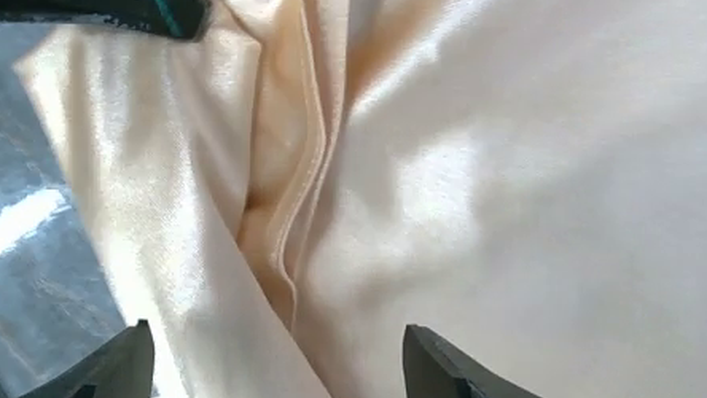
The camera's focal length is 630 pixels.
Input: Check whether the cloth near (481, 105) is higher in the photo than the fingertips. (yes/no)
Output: yes
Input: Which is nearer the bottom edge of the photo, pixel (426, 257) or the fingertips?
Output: the fingertips
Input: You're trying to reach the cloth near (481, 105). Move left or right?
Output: right
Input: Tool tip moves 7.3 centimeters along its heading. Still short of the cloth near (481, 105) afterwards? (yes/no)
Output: no
